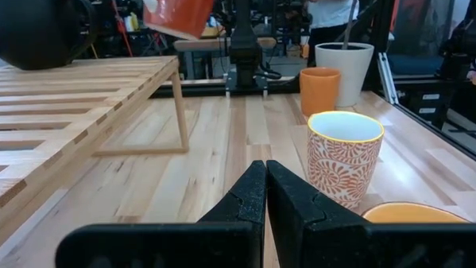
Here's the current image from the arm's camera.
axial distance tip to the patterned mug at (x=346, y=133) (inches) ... 9.0
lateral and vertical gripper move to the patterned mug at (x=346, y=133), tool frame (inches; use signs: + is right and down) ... +5.3, +2.8
